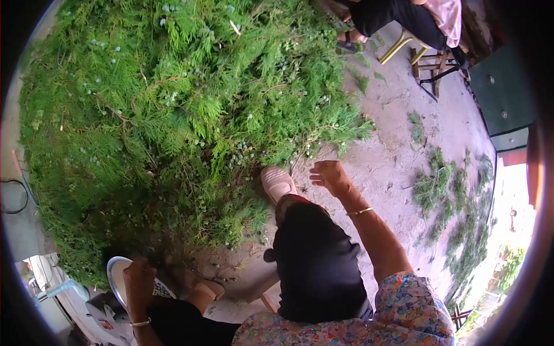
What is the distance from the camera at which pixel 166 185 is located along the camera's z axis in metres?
0.593

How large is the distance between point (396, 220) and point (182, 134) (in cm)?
91.0

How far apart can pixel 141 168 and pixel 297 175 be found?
59.8 cm

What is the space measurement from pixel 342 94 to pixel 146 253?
1.088m

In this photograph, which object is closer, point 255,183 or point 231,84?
point 231,84

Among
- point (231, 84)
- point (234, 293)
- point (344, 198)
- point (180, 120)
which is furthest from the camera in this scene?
point (234, 293)

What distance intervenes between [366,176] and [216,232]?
616 millimetres

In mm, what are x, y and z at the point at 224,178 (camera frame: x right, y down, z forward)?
(-160, 45, 619)

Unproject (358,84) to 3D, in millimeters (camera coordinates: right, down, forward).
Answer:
(397, -363, 659)

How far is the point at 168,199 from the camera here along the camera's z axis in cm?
59.6

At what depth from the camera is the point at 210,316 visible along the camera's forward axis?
56.5 centimetres

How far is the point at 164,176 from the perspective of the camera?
58.8 cm

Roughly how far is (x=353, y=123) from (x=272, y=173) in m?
0.383

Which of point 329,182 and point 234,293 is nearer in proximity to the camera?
point 329,182

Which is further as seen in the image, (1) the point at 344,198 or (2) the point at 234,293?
(2) the point at 234,293

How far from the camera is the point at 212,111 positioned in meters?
0.515

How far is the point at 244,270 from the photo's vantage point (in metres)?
0.603

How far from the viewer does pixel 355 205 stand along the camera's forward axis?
353 mm

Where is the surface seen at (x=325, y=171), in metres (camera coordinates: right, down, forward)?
(0.140, 0.014, 0.427)

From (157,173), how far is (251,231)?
42.0 centimetres

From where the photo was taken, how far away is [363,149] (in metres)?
0.637

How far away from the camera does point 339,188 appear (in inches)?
15.06

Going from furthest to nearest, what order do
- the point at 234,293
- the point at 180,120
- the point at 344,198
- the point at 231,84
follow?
the point at 234,293 > the point at 231,84 > the point at 180,120 > the point at 344,198
